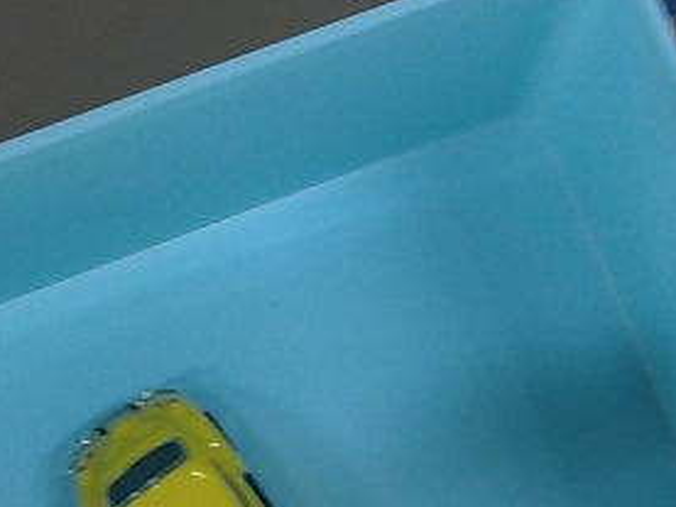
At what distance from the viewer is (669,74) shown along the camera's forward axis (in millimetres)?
300

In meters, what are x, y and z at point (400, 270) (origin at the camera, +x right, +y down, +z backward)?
(0.022, 0.006, -0.399)

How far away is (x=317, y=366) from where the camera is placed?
1.279 ft

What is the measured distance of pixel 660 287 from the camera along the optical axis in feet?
1.198

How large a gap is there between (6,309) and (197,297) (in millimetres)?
66

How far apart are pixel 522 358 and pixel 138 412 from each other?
0.132 metres

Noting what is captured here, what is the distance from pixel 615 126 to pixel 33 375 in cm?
21.0

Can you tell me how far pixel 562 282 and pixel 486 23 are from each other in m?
0.117

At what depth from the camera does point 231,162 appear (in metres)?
0.348

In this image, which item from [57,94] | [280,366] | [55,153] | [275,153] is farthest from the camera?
[57,94]

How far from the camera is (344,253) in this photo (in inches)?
15.71

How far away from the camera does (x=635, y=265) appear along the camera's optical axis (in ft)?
1.234

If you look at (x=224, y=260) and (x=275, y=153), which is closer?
(x=275, y=153)

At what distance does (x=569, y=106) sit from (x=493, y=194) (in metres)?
0.044

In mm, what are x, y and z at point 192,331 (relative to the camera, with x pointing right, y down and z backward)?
(-50, 27, -390)

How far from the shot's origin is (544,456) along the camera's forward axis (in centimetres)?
38.7

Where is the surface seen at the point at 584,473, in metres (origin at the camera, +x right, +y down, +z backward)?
(0.082, 0.074, -0.386)

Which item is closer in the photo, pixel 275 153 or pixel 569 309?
pixel 275 153

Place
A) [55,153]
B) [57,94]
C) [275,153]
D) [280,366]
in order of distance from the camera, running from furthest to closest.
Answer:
[57,94] → [280,366] → [275,153] → [55,153]

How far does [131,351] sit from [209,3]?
0.467 ft

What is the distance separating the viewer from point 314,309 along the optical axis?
1.293 ft

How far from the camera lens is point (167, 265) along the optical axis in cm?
39.4
